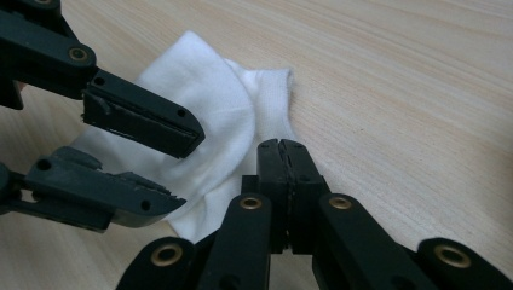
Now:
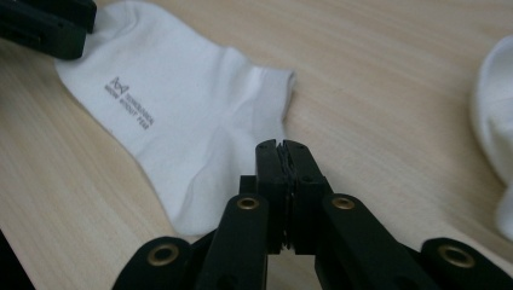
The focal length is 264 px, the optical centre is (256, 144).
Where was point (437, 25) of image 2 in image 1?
[469, 58]
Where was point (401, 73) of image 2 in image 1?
[428, 111]
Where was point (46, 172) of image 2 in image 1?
hidden
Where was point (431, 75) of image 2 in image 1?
[464, 116]
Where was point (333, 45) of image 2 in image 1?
[351, 75]
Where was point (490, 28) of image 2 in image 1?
out of view
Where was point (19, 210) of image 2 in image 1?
out of view
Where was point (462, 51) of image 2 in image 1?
[500, 89]
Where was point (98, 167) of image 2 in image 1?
hidden
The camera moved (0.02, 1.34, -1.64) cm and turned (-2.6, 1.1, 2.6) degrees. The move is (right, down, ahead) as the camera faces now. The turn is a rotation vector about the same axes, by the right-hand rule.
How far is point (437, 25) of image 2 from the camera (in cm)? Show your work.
Same point in image 1: (469, 58)
Lens distortion: small
Without the rotation = (469, 58) rotated by (2.6, -1.1, -2.6) degrees = (460, 36)
Disparity in x = 460 - 437 = 23 px
Pixels from centre = 460 - 256 = 204 px
Depth = (focal length × move right - pixels from centre × move ahead) / disparity = (264 × 0.02 - 204 × (-1.64)) / 23 = (5.28 - (-334.56)) / 23 = 339.84 / 23 = 14.8 cm
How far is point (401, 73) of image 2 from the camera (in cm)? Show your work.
Same point in image 1: (428, 111)
Lens distortion: small
Without the rotation = (428, 111) rotated by (2.6, -1.1, -2.6) degrees = (420, 92)
Disparity in x = 420 - 401 = 19 px
Pixels from centre = 420 - 256 = 164 px
Depth = (focal length × move right - pixels from centre × move ahead) / disparity = (264 × 0.02 - 164 × (-1.64)) / 19 = (5.28 - (-268.96)) / 19 = 274.24 / 19 = 14.4 cm
